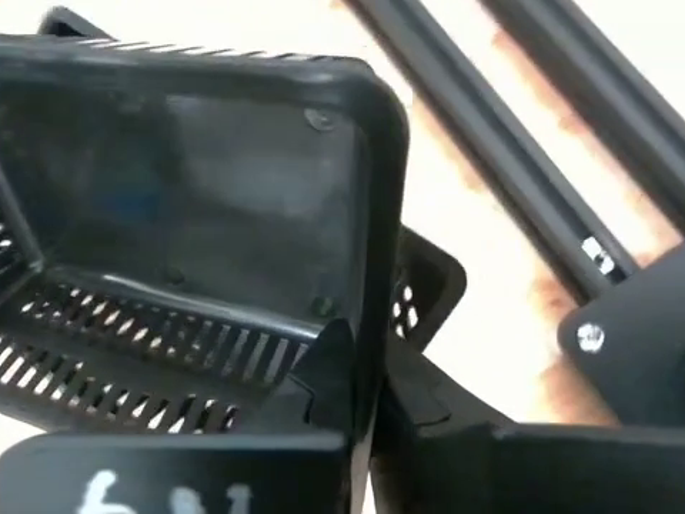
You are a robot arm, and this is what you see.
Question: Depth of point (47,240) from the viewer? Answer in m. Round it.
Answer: 0.17 m

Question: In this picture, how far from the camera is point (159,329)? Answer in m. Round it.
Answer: 0.16 m

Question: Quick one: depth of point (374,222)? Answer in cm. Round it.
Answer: 7 cm

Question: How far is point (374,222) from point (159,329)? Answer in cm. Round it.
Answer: 11 cm

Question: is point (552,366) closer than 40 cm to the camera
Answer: Yes

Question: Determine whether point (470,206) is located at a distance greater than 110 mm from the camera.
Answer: Yes

